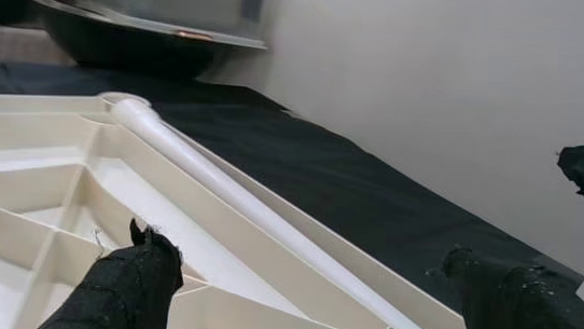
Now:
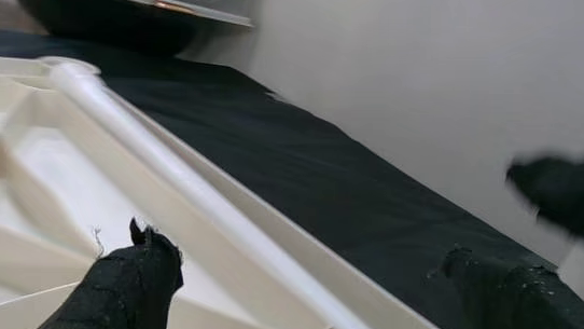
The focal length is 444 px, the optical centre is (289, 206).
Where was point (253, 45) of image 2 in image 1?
[268, 66]
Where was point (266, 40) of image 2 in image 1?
[280, 61]
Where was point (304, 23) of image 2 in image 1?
[315, 44]
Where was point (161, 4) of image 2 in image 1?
[182, 34]
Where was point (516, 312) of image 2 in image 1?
on the gripper
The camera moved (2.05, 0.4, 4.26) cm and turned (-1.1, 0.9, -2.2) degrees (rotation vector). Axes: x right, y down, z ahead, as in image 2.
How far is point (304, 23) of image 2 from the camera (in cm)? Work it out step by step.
Match in image 1: (315, 44)
Lens distortion: small
Corrected for the turn = (315, 44) rotated by (1.1, -0.9, 2.2) degrees = (315, 35)
Parallax in y = 35 - 23 = 12 px
Pixels from centre = 35 - 206 = -171 px
Depth = (focal length * move down - pixels from centre * move ahead) / parallax = (444 * 0.4 - (-171) * 4.26) / 12 = (177.6 - (-728.46)) / 12 = 906.06 / 12 = 75.5 cm
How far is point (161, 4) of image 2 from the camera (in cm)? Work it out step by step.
Match in image 1: (182, 34)
Lens distortion: small
Corrected for the turn = (182, 34) rotated by (1.1, -0.9, 2.2) degrees = (181, 19)
Parallax in x = 181 - 161 = 20 px
Pixels from centre = 181 - 289 = -108 px
Depth = (focal length * move right - pixels from centre * move ahead) / parallax = (444 * 2.05 - (-108) * 4.26) / 20 = (910.2 - (-460.08)) / 20 = 1370.28 / 20 = 68.5 cm
